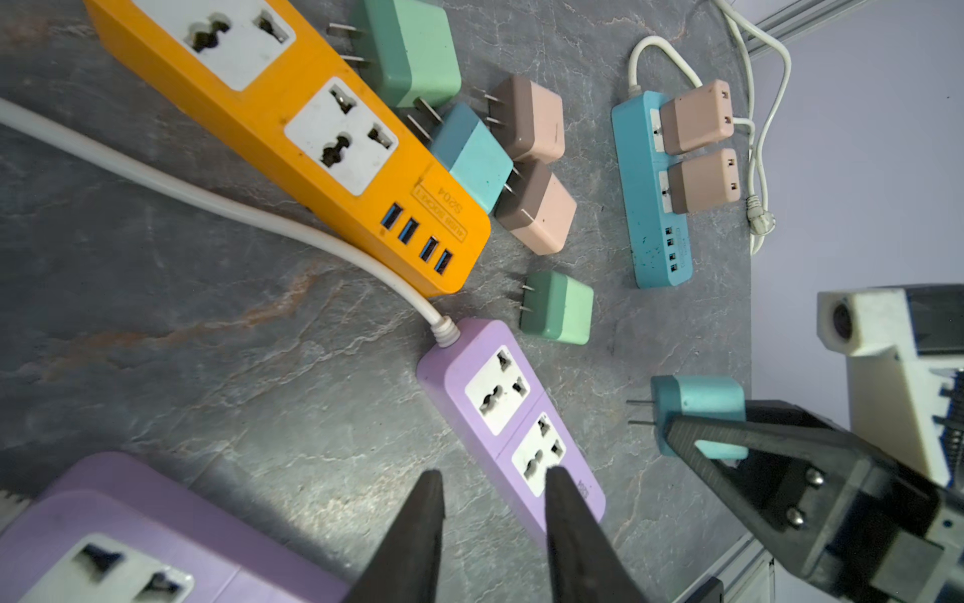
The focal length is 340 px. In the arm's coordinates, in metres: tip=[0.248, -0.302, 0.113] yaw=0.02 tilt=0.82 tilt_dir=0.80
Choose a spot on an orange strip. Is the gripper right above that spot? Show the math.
Orange strip: pixel (292, 131)
Going straight down, the gripper lands at: (366, 416)
Error right in the image ≈ -0.041 m
Error up in the image ≈ 0.112 m
Image right, in the arm's axes = (cos(yaw), sin(yaw)) = (cos(0.02), sin(0.02)) = (1.000, 0.020)
Image up, in the arm's axes = (-sin(yaw), cos(yaw)) = (-0.020, 1.000)
Move = error right * image right + error up * image up = -0.041 * (1.000, 0.020) + 0.112 * (-0.020, 1.000) = (-0.043, 0.111) m
Goal = tip + move = (0.248, -0.302) + (-0.043, 0.111) = (0.205, -0.191) m
Distance to move = sqrt((-0.043)^2 + 0.111^2) = 0.119 m
Lined up (within 0.02 m)? 0.119 >= 0.02, so no
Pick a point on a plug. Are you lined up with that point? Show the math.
Plug: pixel (697, 399)
Going straight down, the gripper lands at: (366, 416)
Error right in the image ≈ 0.154 m
Error up in the image ≈ 0.003 m
Image right, in the arm's axes = (cos(yaw), sin(yaw)) = (cos(0.02), sin(0.02)) = (1.000, 0.020)
Image up, in the arm's axes = (-sin(yaw), cos(yaw)) = (-0.020, 1.000)
Move = error right * image right + error up * image up = 0.154 * (1.000, 0.020) + 0.003 * (-0.020, 1.000) = (0.154, 0.006) m
Goal = tip + move = (0.248, -0.302) + (0.154, 0.006) = (0.402, -0.296) m
Distance to move = sqrt(0.154^2 + 0.006^2) = 0.154 m
Lined up (within 0.02 m)? 0.154 >= 0.02, so no
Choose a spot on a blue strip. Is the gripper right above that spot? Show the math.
Blue strip: pixel (652, 209)
Going straight down, the gripper lands at: (366, 416)
Error right in the image ≈ 0.234 m
Error up in the image ≈ 0.135 m
Image right, in the arm's axes = (cos(yaw), sin(yaw)) = (cos(0.02), sin(0.02)) = (1.000, 0.020)
Image up, in the arm's axes = (-sin(yaw), cos(yaw)) = (-0.020, 1.000)
Move = error right * image right + error up * image up = 0.234 * (1.000, 0.020) + 0.135 * (-0.020, 1.000) = (0.231, 0.140) m
Goal = tip + move = (0.248, -0.302) + (0.231, 0.140) = (0.479, -0.162) m
Distance to move = sqrt(0.231^2 + 0.140^2) = 0.270 m
Lined up (within 0.02 m)? 0.270 >= 0.02, so no
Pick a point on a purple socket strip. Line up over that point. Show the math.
Purple socket strip: pixel (500, 396)
Going straight down, the gripper lands at: (366, 416)
Error right in the image ≈ 0.062 m
Error up in the image ≈ 0.007 m
Image right, in the arm's axes = (cos(yaw), sin(yaw)) = (cos(0.02), sin(0.02)) = (1.000, 0.020)
Image up, in the arm's axes = (-sin(yaw), cos(yaw)) = (-0.020, 1.000)
Move = error right * image right + error up * image up = 0.062 * (1.000, 0.020) + 0.007 * (-0.020, 1.000) = (0.062, 0.008) m
Goal = tip + move = (0.248, -0.302) + (0.062, 0.008) = (0.310, -0.294) m
Distance to move = sqrt(0.062^2 + 0.008^2) = 0.063 m
Lined up before moving (within 0.02 m)? 0.063 >= 0.02, so no
